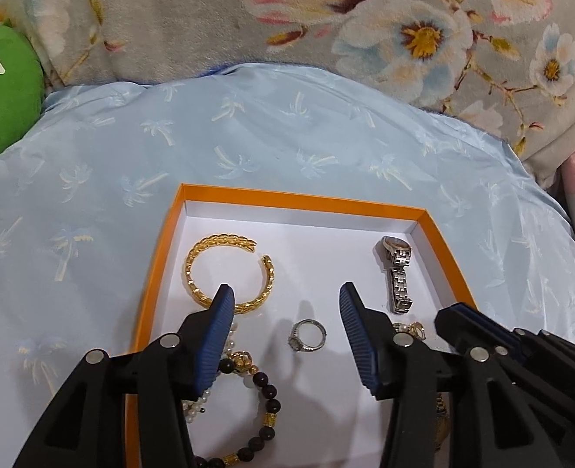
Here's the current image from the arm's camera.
depth reading for pixel (x=191, y=128)	0.27 metres.
lens-to-pixel (x=63, y=141) distance	0.21 metres.
pixel (x=274, y=316) distance to camera	0.16 metres.
pixel (x=120, y=298) observed depth	0.14 metres.
pixel (x=389, y=20) vs pixel (x=336, y=417) nearer	Pixel (x=336, y=417).
3D distance between pixel (x=191, y=128) and pixel (x=163, y=209)	0.12 metres.
